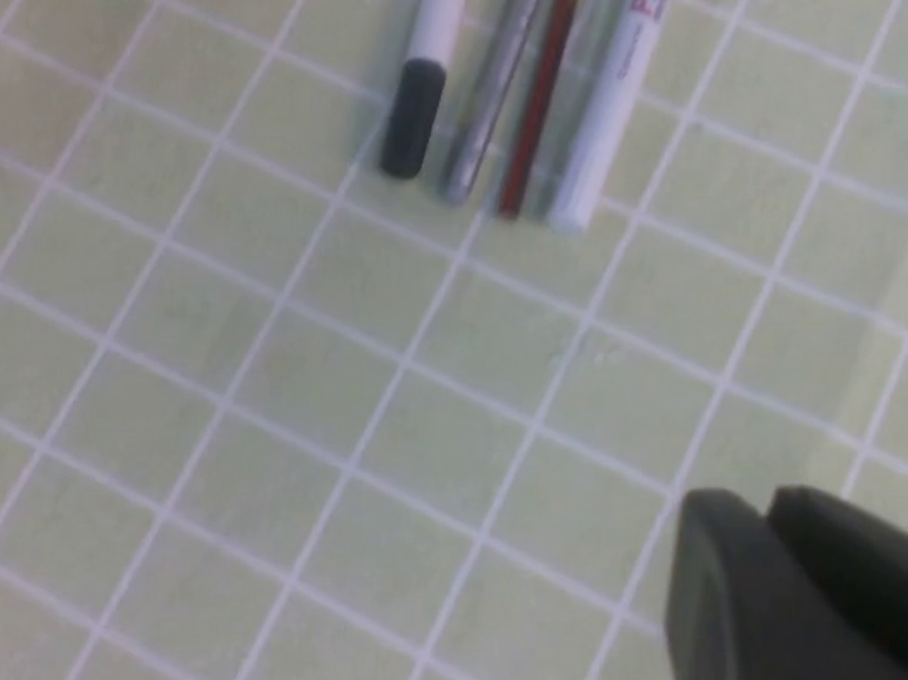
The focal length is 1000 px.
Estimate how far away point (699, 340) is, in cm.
33.3
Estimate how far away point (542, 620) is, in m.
0.315
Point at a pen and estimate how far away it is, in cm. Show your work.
Pixel: (426, 68)
Endpoints: (406, 59), (446, 70)
Size in pixels = sqrt((446 - 406)^2 + (70 - 59)^2) = 41 px
Real size ≈ 1.4 cm
Depth = focal length * real size / size in pixels = 1000 * 1.4 / 41 = 34.1 cm
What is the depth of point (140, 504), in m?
0.333
